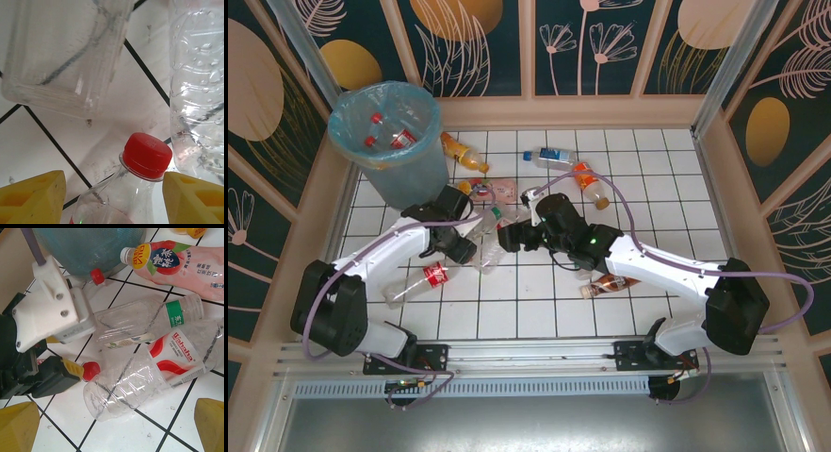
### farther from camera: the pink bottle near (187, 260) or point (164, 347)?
The pink bottle near (187, 260).

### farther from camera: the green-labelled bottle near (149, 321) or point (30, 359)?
The green-labelled bottle near (149, 321).

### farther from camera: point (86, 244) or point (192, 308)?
Point (86, 244).

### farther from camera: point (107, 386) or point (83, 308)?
Point (107, 386).

